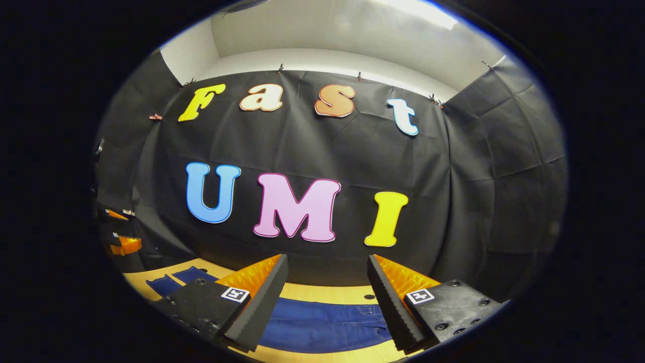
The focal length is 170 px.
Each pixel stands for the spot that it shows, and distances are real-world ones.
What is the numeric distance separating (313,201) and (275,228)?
19.8 centimetres

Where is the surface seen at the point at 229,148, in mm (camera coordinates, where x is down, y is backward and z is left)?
(-177, -601, 402)

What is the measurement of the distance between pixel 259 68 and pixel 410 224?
135.3 cm

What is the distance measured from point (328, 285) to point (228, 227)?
55.8cm

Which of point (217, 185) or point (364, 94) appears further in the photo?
point (364, 94)

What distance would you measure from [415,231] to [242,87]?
120.8cm

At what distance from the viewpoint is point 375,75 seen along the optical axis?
0.862 metres

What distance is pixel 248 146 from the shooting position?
613mm

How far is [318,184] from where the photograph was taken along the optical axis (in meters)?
0.641

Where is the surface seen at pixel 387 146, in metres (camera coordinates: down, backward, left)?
(-0.200, -0.688, -0.292)

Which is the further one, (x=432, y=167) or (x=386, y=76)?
(x=386, y=76)

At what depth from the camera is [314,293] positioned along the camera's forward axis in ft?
1.904

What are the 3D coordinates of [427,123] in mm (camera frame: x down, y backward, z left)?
(-403, -738, -599)

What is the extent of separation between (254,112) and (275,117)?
0.112m

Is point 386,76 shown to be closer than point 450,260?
No

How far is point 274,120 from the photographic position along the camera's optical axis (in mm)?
636

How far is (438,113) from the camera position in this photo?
2.467ft

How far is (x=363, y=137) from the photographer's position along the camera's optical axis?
679 millimetres

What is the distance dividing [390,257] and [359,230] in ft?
0.805

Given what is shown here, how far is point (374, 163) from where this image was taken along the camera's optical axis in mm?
676

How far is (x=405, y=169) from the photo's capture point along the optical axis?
27.12 inches
